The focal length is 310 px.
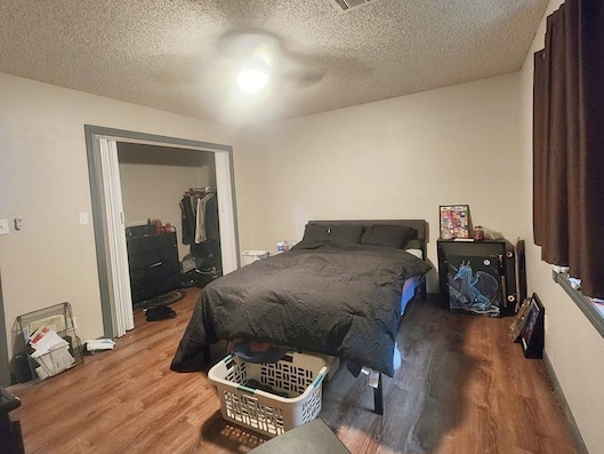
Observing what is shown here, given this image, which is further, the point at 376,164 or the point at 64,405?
the point at 376,164

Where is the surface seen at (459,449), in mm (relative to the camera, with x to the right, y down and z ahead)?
(778, 1087, 1553)

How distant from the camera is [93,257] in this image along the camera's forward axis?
2974 mm

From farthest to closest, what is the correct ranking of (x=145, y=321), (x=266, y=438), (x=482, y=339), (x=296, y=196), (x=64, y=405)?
(x=296, y=196) → (x=145, y=321) → (x=482, y=339) → (x=64, y=405) → (x=266, y=438)

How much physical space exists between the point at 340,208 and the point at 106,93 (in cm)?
284

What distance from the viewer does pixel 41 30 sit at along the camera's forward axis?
1.81 m

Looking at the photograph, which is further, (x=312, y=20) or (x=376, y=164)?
(x=376, y=164)

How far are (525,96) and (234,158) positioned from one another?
140 inches

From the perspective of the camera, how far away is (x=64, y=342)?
2581 millimetres

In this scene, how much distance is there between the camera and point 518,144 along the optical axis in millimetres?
2976

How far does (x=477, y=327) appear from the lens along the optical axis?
9.25 feet

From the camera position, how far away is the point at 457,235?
10.8ft

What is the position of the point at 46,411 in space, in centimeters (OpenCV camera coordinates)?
(-165, 118, 211)

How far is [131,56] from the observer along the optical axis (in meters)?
2.21

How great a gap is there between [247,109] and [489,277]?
3257 mm

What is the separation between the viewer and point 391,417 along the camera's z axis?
1.80 m

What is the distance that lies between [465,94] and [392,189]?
4.16ft

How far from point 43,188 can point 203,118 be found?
1.97m

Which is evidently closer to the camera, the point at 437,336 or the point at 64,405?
the point at 64,405

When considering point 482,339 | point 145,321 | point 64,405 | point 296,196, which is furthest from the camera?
point 296,196

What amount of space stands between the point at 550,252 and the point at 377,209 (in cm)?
241

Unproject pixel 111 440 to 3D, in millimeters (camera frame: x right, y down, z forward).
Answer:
(-1047, 1168, 1791)

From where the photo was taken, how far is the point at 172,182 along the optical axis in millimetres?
5216
